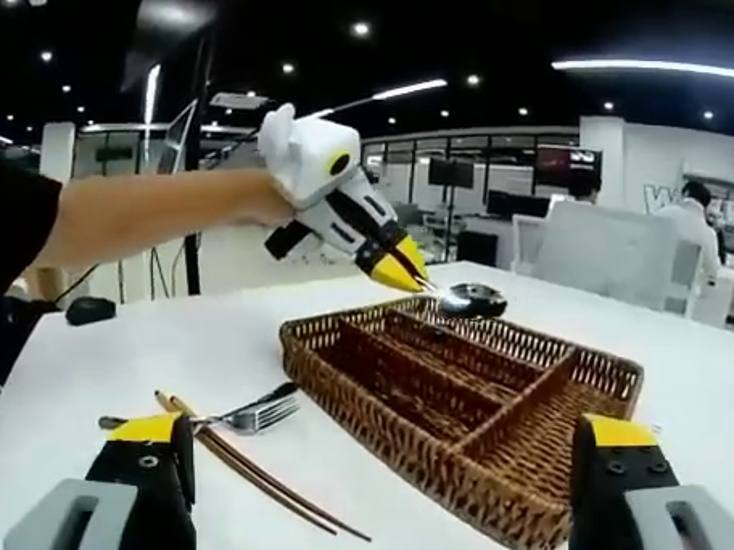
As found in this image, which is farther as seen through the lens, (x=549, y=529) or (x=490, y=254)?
(x=490, y=254)

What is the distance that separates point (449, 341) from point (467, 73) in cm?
465.7

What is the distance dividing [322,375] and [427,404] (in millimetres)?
105

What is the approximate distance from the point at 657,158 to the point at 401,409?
533.9cm

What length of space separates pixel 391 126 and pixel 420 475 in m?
6.025

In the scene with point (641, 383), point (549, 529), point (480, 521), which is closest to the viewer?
point (549, 529)

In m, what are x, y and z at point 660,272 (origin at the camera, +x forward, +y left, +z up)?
(0.661, -0.785, 0.002)

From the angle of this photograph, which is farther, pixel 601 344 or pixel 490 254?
pixel 490 254

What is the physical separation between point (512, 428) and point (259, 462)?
0.212 meters

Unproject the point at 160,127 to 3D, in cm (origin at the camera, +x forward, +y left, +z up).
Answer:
(449.9, 344.8, 241.0)

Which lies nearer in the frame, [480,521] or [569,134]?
[480,521]

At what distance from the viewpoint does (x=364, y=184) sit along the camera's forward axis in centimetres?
32.2

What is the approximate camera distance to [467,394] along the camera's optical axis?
0.904ft

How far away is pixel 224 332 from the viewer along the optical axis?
1.526ft

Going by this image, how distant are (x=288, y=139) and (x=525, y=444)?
324 mm

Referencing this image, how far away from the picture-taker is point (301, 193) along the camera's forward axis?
0.911 feet

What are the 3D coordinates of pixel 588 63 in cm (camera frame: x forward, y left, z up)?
(262.9, -243.3, 234.6)

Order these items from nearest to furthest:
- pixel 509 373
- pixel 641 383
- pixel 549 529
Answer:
1. pixel 549 529
2. pixel 641 383
3. pixel 509 373

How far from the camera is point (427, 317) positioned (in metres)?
0.508

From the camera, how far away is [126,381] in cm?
29.9

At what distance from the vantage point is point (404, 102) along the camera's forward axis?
210.54 inches

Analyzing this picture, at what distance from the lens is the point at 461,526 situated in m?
0.175

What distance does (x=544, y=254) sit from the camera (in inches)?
38.79
